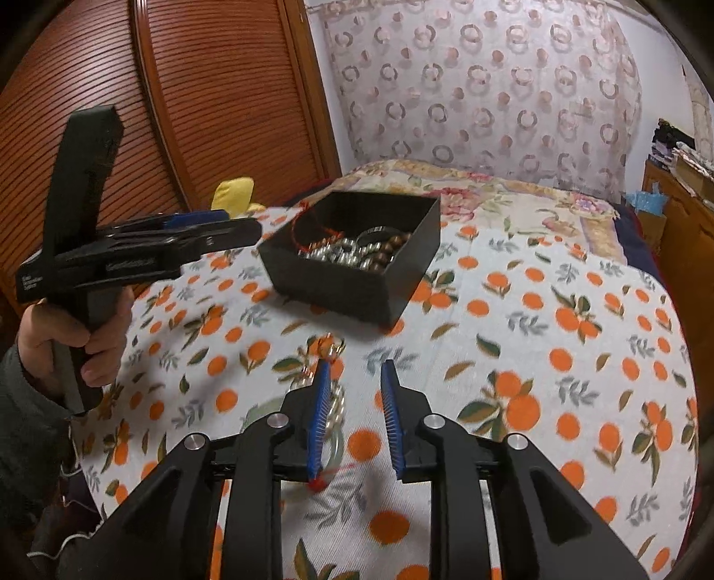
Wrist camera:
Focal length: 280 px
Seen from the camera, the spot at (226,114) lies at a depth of 74.5 cm.
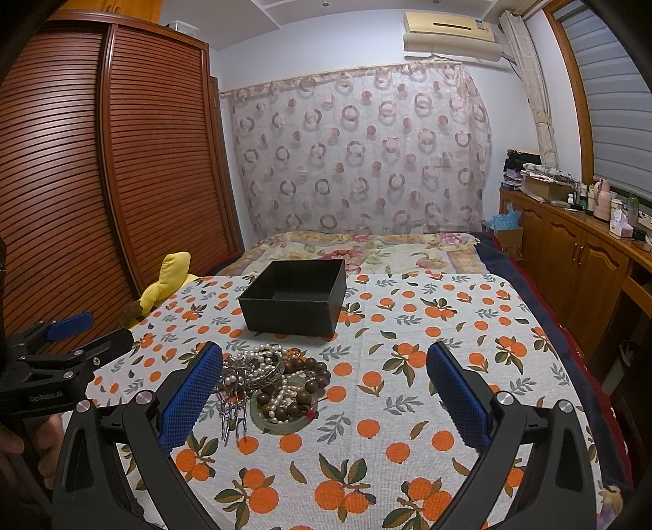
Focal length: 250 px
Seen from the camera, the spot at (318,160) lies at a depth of 202.5 cm.
